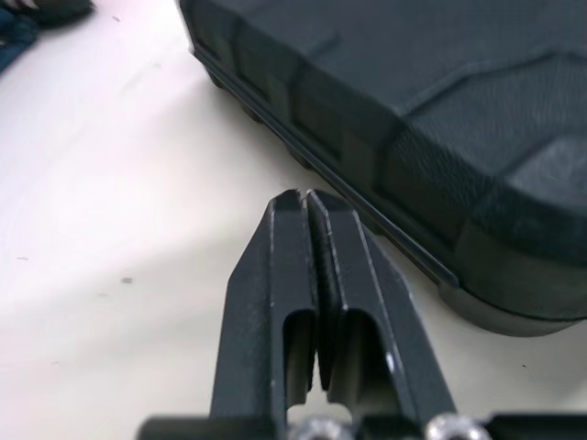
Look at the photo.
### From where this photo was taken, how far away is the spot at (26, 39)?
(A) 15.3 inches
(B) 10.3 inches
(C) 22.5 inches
A

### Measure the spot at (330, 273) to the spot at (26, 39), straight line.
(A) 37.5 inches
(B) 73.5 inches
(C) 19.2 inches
C

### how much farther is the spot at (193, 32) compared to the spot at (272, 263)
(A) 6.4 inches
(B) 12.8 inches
A

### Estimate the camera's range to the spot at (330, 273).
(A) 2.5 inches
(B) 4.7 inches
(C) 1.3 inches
A

